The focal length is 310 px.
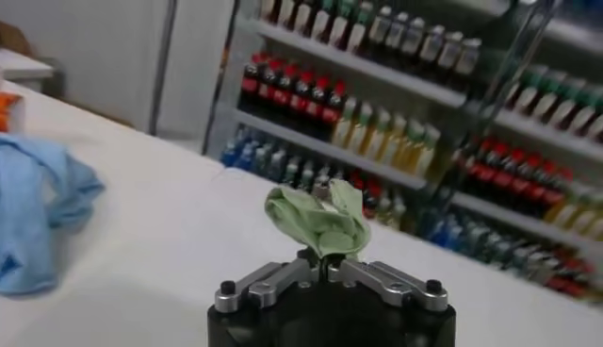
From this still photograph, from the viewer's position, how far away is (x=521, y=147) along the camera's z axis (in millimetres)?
1491

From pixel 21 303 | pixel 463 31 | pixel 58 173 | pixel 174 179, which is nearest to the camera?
pixel 21 303

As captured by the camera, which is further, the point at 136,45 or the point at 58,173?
the point at 136,45

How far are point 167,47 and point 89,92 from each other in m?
0.68

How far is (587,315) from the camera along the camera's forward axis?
1.915 ft

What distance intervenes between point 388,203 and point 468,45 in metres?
0.69

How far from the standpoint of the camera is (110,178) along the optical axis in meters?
0.47

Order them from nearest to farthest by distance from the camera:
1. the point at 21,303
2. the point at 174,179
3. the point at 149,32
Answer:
the point at 21,303
the point at 174,179
the point at 149,32

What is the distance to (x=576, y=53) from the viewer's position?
1.26 metres

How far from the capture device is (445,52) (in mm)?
1186

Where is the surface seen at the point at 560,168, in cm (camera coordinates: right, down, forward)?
(108.7, -4.3, 129.4)

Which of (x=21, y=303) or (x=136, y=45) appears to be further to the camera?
(x=136, y=45)

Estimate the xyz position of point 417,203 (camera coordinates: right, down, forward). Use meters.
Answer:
(0.493, 0.104, 1.318)

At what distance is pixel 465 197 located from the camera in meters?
1.28

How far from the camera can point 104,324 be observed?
0.916 feet

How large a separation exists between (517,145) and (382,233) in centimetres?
130.3

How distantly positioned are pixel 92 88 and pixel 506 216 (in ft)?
8.24

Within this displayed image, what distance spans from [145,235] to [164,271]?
0.07m

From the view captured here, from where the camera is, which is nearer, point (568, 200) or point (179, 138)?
point (568, 200)

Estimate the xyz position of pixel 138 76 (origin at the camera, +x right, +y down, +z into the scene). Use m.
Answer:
(-1.059, -0.657, 1.998)

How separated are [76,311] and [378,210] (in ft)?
4.04

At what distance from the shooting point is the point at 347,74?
1.52m

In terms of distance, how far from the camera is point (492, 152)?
1263 millimetres
